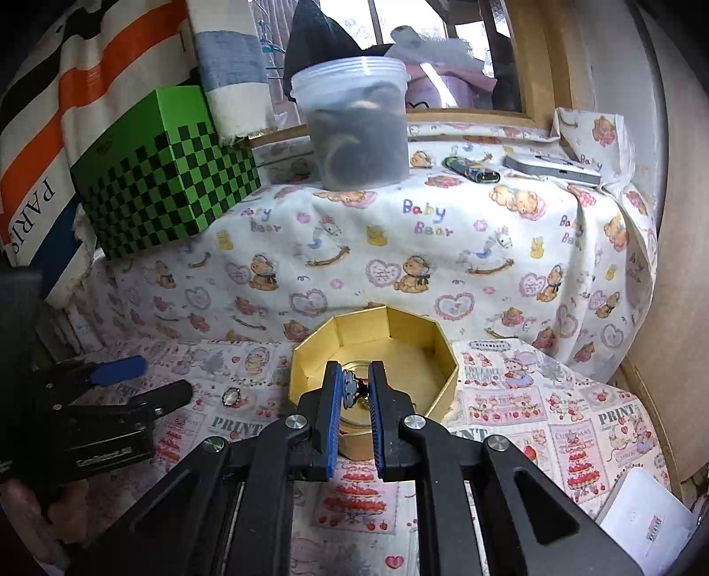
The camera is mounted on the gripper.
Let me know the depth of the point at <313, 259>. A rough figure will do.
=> 9 inches
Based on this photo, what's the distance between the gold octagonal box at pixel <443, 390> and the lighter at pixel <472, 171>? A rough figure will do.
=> 6 inches
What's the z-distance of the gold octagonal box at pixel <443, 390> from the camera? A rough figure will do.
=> 6 inches
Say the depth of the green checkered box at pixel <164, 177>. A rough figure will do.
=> 6 inches
